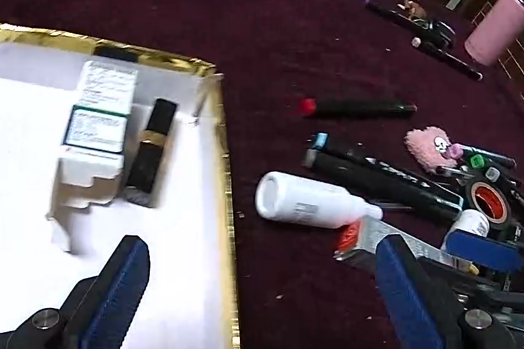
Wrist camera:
Horizontally in the image, the white bottle seen at 289,199 is, relative to the pink bottle seen at 510,17, to the left.
Pushing the pink bottle seen at 510,17 to the white bottle seen at 289,199 moves it, in depth from the camera, closer
The answer for where the pink bottle seen at 510,17 is vertically in the image relative to the white bottle seen at 289,199 is up.
